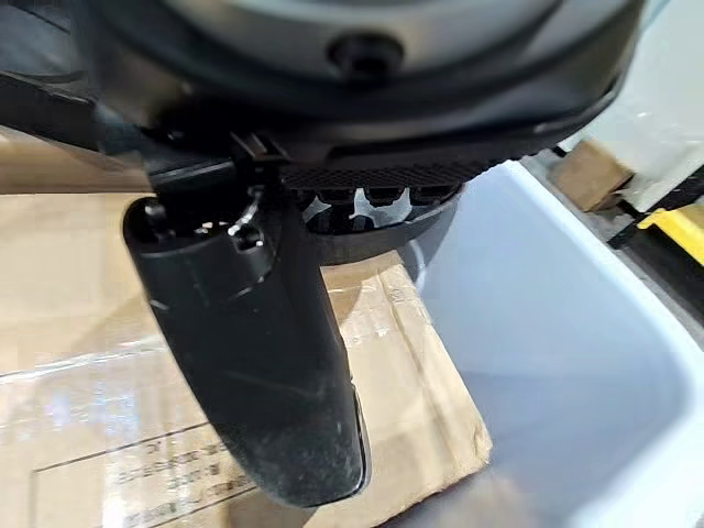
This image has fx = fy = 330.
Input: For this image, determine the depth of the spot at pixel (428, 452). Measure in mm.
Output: around 157 mm
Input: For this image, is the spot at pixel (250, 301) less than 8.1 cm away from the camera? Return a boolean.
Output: true
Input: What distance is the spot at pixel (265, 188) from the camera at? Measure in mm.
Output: around 61 mm
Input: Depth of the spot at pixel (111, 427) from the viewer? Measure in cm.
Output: around 12.7 cm
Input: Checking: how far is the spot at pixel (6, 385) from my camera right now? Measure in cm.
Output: around 12.3 cm
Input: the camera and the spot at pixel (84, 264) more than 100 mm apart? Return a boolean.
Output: true
